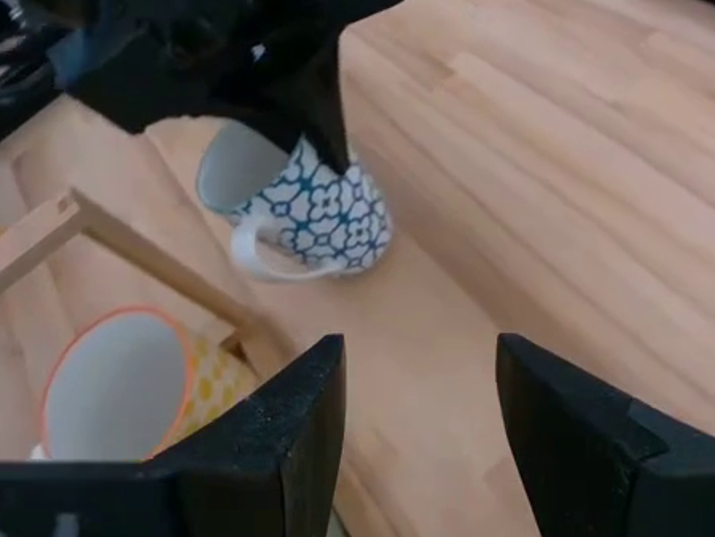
1. the point at (59, 222) or the point at (244, 131) nearer to camera
The point at (59, 222).
2. Find the depth of the point at (316, 494). (Unit: cm)
Approx. 7.8 cm.
3. From where the camera sits, does the point at (31, 171) lie nearer than the point at (82, 348)? Reply YES or NO.
NO.
4. Of the two, the point at (322, 185) and the point at (561, 182), which is closest to the camera?
The point at (322, 185).
5. The point at (316, 494) to the point at (244, 131), how far (cm)?
Approx. 26.6 cm.
